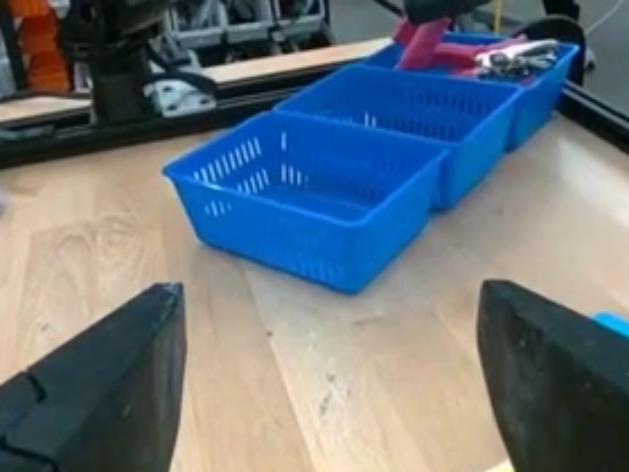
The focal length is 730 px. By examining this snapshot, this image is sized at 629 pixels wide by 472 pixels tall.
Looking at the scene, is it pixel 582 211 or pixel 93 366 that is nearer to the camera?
pixel 93 366

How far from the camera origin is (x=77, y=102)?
724 millimetres

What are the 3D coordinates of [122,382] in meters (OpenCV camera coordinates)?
(-0.019, 0.015, 0.073)

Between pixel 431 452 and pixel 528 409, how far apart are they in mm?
250

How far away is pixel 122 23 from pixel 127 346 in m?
0.563

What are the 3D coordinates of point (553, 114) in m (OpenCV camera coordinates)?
(0.203, -0.105, 0.632)

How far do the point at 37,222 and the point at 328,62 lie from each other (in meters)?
0.388

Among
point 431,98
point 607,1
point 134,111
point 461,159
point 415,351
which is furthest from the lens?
point 607,1

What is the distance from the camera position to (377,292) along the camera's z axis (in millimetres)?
433

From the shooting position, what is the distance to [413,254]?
46.5 centimetres

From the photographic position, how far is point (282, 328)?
0.411 metres

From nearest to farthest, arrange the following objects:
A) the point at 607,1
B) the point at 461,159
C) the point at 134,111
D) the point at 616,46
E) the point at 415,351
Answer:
the point at 415,351
the point at 461,159
the point at 134,111
the point at 616,46
the point at 607,1

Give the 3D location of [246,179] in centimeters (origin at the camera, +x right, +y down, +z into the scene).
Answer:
(-5.0, -4.1, 52.6)

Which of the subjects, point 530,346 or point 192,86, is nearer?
point 530,346

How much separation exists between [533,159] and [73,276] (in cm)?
35.0

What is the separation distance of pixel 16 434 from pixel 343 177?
45.3 centimetres

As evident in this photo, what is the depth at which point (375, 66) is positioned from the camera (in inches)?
24.57

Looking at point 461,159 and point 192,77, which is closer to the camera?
point 461,159

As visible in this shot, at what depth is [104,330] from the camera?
8.4cm

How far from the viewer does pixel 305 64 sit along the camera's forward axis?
792 mm

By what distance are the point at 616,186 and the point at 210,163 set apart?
0.282 metres

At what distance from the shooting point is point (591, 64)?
3171 mm

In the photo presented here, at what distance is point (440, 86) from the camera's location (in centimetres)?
55.8
